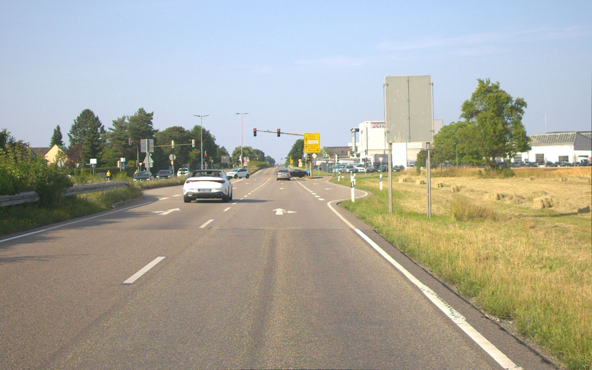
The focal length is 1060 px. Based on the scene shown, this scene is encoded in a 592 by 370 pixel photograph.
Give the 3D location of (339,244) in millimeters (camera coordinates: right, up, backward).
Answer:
(869, -1200, -20143)

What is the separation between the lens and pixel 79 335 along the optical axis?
31.0 feet

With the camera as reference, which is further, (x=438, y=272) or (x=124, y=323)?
(x=438, y=272)

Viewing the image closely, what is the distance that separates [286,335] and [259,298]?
255 cm

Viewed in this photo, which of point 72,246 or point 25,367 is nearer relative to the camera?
point 25,367

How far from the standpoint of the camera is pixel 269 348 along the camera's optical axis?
8770 mm

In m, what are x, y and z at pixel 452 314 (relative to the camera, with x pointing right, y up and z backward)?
(1.62, -1.36, -10.85)

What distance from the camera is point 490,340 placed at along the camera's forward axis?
931 cm

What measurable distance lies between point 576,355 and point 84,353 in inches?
157

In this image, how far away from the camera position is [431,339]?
928 cm

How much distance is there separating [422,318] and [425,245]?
8.89 metres

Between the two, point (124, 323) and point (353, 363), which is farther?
point (124, 323)

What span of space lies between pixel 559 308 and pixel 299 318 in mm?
2744

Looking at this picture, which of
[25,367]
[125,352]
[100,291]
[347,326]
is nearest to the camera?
[25,367]

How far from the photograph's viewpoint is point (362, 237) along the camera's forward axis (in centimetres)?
2199

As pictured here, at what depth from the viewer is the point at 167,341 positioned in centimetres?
913

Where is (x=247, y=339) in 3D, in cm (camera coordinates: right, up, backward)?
(-41, -139, -932)

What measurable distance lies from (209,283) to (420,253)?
5402 mm

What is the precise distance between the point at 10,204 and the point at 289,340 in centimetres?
1698

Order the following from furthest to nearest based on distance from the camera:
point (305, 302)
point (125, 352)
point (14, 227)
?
point (14, 227) > point (305, 302) > point (125, 352)

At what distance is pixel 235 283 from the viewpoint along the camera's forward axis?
1368 centimetres

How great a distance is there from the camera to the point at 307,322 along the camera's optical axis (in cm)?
1032

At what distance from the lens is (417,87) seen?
104 ft
